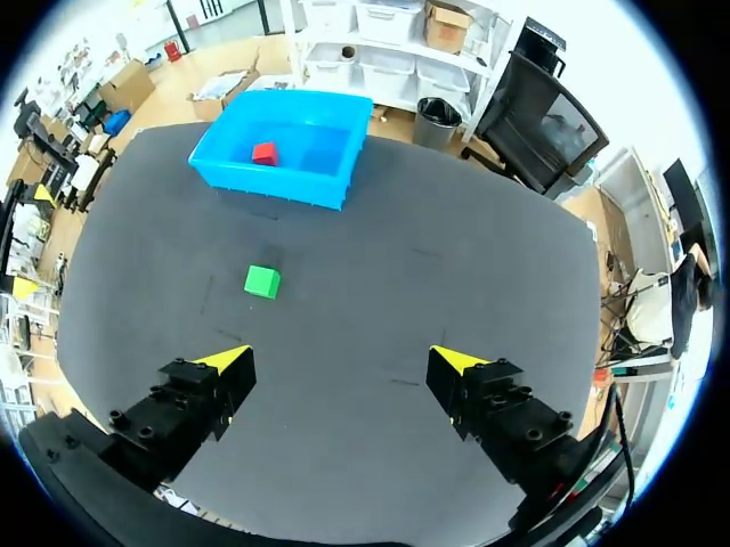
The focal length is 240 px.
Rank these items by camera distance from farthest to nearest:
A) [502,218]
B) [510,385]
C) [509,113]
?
[509,113]
[502,218]
[510,385]

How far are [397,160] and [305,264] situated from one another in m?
0.206

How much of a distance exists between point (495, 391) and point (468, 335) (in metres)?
0.221

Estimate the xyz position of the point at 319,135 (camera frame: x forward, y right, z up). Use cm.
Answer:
(34.3, -5.0, 20.9)

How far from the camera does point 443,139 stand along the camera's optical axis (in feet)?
3.572

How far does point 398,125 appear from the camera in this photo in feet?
4.265

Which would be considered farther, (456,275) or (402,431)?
(456,275)

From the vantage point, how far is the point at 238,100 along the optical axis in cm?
29.4

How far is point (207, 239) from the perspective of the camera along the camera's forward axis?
293 millimetres

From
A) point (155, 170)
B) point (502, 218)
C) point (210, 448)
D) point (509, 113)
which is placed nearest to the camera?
point (210, 448)

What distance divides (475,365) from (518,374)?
0.064ft

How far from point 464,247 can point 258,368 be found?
29.9 centimetres

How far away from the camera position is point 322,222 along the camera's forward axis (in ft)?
0.986

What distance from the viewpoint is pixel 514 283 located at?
28.0 cm

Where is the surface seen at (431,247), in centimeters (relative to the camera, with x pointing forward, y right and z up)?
(29.3, 10.2, 2.3)

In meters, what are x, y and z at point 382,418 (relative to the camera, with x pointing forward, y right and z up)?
(0.235, 0.036, -0.175)

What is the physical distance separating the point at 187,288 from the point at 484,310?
392 mm

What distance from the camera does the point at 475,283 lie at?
0.920ft

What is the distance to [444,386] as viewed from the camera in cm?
8.9

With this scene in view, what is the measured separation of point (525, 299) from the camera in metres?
0.274

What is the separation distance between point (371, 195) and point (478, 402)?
28.7cm

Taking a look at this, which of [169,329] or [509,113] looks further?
[509,113]

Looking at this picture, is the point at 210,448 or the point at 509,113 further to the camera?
the point at 509,113
